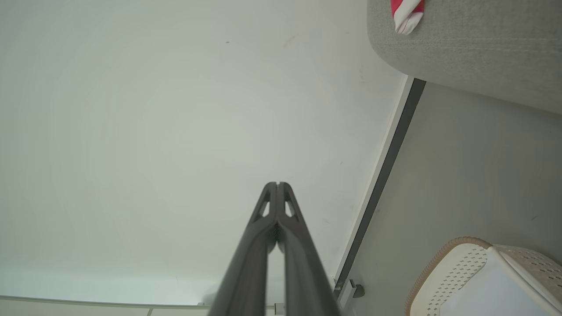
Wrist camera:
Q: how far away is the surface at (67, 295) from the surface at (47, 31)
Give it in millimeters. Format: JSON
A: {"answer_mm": 1266}
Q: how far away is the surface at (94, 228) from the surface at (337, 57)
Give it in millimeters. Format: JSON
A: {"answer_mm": 1099}
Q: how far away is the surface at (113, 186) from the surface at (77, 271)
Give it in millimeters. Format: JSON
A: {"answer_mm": 605}
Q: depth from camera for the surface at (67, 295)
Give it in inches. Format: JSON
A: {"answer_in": 41.9}
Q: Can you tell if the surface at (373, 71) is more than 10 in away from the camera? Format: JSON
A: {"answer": true}
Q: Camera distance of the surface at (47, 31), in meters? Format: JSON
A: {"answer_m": 0.513}
